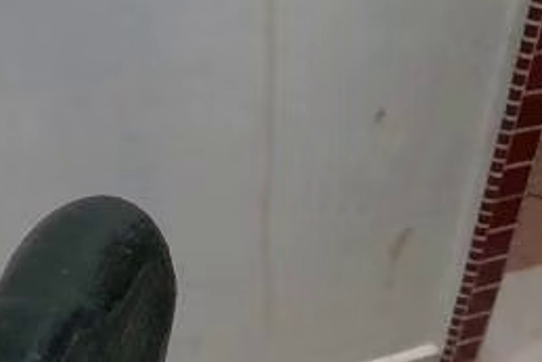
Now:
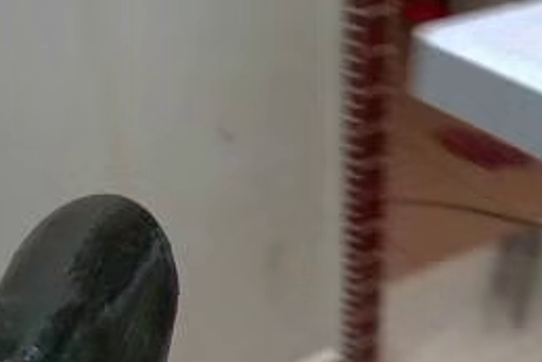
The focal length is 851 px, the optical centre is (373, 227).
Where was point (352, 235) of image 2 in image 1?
[479, 233]
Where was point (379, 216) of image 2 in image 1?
[513, 219]
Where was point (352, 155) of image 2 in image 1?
[498, 153]
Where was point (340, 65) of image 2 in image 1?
[509, 60]
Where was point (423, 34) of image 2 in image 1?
out of view
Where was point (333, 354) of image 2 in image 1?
[435, 349]
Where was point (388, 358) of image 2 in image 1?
[484, 360]
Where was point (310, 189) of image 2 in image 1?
[450, 182]
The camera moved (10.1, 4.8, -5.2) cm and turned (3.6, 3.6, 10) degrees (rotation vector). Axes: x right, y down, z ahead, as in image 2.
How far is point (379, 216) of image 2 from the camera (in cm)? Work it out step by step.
Same point in image 1: (513, 219)
Lens distortion: small
Without the rotation = (513, 219) rotated by (-3.6, -3.6, -10) degrees = (460, 253)
Shift in x = 460 − 379 = 81 px
Pixels from centre = 460 − 373 = 87 px
Depth = (focal length × move right − pixels from centre × move ahead) ÷ shift = (851 × 10.1 − 87 × (-5.2)) ÷ 81 = (8595.1 − (-452.4)) ÷ 81 = 9047.5 ÷ 81 = 111.7 cm
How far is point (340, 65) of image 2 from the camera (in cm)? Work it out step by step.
Same point in image 1: (509, 60)
Lens distortion: small
Without the rotation = (509, 60) rotated by (-3.6, -3.6, -10) degrees = (428, 100)
Shift in x = 428 − 340 = 88 px
Pixels from centre = 428 − 373 = 55 px
Depth = (focal length × move right − pixels from centre × move ahead) ÷ shift = (851 × 10.1 − 55 × (-5.2)) ÷ 88 = (8595.1 − (-286)) ÷ 88 = 8881.1 ÷ 88 = 100.9 cm
